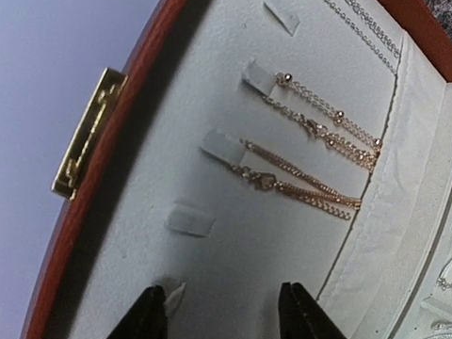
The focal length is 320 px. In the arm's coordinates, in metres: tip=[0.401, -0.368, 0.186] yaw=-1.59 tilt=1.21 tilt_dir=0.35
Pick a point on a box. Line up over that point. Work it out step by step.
Box: at (239, 7)
Spot straight below the gripper: (338, 302)
Error right in the picture ≈ 0.034 m (measured in the arm's xy plane; from this camera angle, the point appears left of the landing spot)
Error up in the picture ≈ 0.091 m
Picture right, in the arm's axes = (cos(yaw), sin(yaw)) = (cos(-1.59), sin(-1.59)) = (-0.019, -1.000)
Picture up, in the arm's axes = (-sin(yaw), cos(yaw)) = (1.000, -0.019)
Move = error right · picture right + error up · picture up = 0.034 · (-0.019, -1.000) + 0.091 · (1.000, -0.019) = (0.090, -0.036) m
Goal = tip + move = (0.401, -0.368) + (0.090, -0.036) = (0.491, -0.404) m
Distance to move = √(0.090² + (-0.036)²) = 0.097 m
Lined up to begin with (within 0.02 m)? 0.097 ≥ 0.02, so no
